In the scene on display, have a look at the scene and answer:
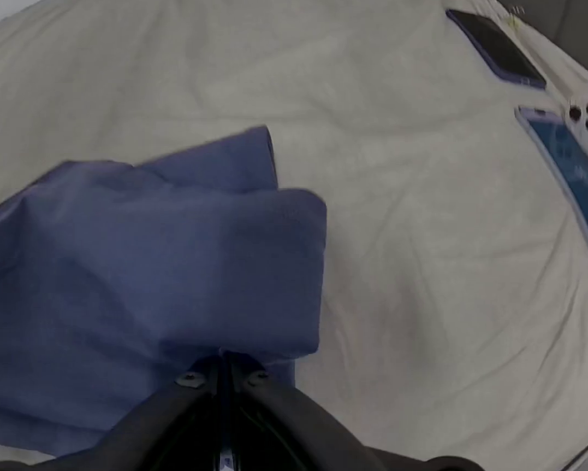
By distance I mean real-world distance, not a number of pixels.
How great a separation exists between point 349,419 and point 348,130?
0.17m

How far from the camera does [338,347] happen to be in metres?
0.14

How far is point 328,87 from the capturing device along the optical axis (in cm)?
22.8

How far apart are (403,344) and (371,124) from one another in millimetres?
146

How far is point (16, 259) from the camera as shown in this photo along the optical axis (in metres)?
0.13

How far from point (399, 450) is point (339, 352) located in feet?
0.19

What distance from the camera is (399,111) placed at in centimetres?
21.8

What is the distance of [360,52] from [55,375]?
13.11 inches

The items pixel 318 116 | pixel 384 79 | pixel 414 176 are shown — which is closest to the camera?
pixel 414 176

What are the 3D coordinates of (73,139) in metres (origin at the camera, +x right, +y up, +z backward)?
(-0.169, 0.076, -0.191)

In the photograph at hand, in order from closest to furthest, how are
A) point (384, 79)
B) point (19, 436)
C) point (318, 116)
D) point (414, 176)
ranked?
point (19, 436) < point (414, 176) < point (318, 116) < point (384, 79)

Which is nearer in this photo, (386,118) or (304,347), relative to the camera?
(304,347)

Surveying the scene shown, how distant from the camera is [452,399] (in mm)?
128

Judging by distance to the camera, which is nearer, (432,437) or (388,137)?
(432,437)

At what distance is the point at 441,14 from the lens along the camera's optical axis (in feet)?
1.05

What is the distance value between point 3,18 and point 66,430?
4.453 ft

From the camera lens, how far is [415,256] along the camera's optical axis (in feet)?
0.53

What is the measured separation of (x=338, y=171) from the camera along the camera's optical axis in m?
0.19

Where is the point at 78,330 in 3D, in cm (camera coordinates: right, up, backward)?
(-10.1, -4.8, -12.0)

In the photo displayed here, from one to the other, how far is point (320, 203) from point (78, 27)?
462 millimetres

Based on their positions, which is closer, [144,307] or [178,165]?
[144,307]

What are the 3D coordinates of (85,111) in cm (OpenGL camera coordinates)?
(-17.3, 10.7, -20.8)

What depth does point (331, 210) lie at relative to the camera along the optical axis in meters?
0.17
